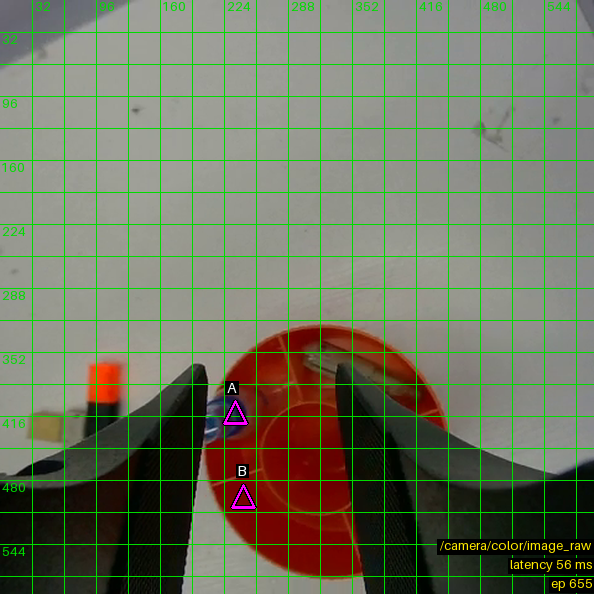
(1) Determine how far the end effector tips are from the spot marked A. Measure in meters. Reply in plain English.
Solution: The gap is 0.123 meters.
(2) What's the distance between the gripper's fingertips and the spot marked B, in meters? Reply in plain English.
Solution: 0.196 meters away.
